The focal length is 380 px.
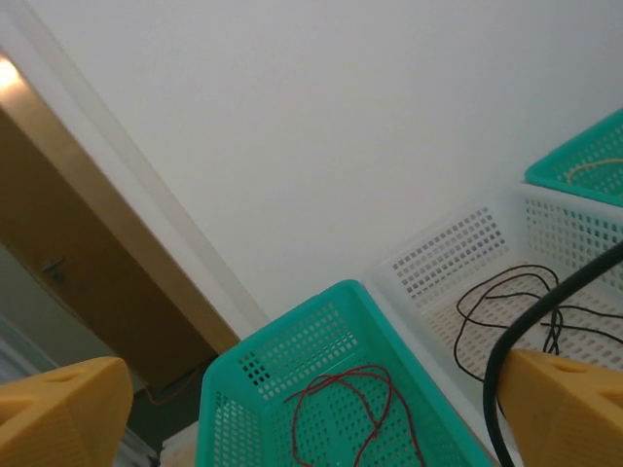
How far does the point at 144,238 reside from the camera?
0.595 metres

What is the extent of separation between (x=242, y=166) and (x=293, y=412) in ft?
1.215

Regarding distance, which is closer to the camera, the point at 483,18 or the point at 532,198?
the point at 532,198

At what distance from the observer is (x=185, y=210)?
59.7 cm

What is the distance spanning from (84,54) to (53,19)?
50mm

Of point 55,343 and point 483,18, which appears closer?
point 483,18

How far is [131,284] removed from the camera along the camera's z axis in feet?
6.522

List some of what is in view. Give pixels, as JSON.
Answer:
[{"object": "yellow cable", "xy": [593, 164]}, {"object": "red cable", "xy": [336, 377]}]

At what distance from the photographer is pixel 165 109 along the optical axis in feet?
1.779

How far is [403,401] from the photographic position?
1.490ft

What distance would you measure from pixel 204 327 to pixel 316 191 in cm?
30.8

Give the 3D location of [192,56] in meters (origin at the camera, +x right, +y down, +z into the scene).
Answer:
(-0.160, -0.242, 0.524)

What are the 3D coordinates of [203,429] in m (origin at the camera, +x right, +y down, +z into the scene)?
(-0.125, 0.239, 0.454)

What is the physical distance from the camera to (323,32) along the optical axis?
1.774 feet

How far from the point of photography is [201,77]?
535mm

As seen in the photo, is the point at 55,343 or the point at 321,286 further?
the point at 55,343

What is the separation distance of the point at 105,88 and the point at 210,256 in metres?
0.289

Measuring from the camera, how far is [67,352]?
2.053 meters
